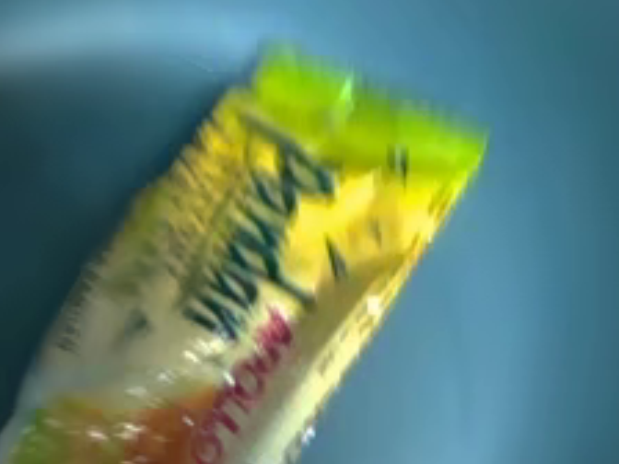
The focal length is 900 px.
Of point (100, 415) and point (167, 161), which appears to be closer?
point (100, 415)

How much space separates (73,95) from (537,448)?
108mm

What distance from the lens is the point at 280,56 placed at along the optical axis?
16.9cm

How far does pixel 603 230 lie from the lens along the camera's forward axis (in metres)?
0.164

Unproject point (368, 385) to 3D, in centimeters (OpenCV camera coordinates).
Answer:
(1.0, 2.9, 17.2)

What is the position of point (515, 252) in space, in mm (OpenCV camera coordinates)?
(36, 4, 172)

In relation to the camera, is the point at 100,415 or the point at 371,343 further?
the point at 371,343

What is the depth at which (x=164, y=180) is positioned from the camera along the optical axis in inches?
6.25

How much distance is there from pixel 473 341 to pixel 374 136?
43mm

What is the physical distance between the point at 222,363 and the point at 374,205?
0.038 m

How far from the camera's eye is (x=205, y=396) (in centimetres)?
14.6

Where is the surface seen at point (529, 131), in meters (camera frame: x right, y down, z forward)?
(0.036, -0.017, 0.166)

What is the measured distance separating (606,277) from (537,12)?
4.6 centimetres

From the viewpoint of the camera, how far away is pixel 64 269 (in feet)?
0.547

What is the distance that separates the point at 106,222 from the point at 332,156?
0.147ft

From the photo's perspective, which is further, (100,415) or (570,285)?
(570,285)

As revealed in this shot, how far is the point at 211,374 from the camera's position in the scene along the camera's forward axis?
0.147 metres

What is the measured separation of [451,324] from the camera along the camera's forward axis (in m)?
0.174

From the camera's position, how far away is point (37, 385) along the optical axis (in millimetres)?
145

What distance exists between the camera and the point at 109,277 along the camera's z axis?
152 millimetres
